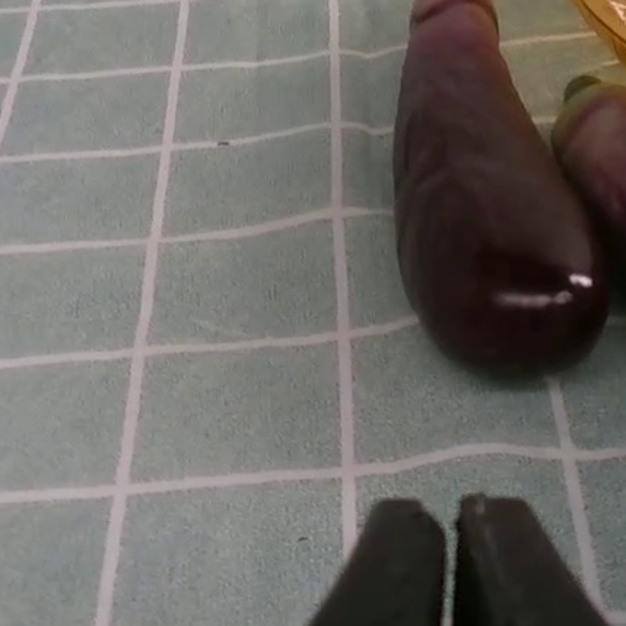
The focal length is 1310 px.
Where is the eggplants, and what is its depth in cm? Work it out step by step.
Position in the image: (492, 196)
Endpoints: (394, 210), (547, 143)
Size in pixels = sqrt((547 - 394)**2 + (210 - 143)**2) = 167 px
Actual size ~ 3.6 cm
Depth = focal length * actual size / size in pixels = 1310 * 3.6 / 167 = 28.2 cm
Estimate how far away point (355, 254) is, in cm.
31.6
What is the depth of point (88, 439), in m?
0.277
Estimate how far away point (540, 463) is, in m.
0.269
